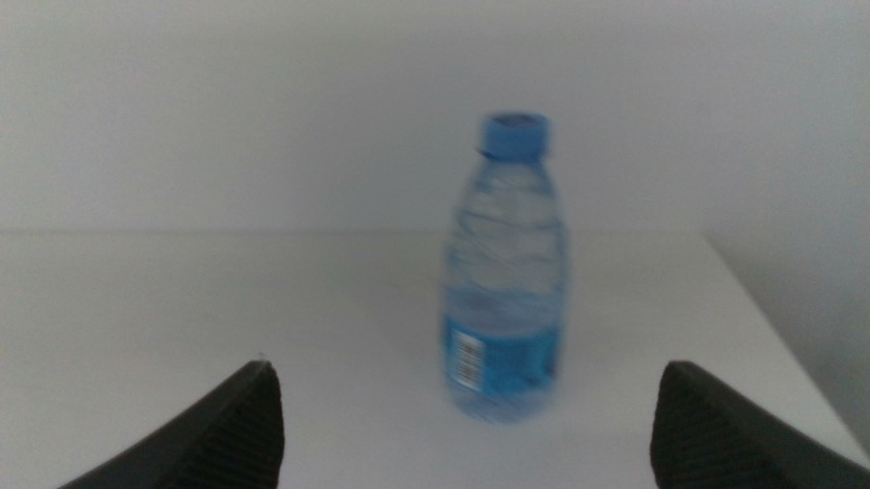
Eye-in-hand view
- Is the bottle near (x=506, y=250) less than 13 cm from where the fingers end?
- nope
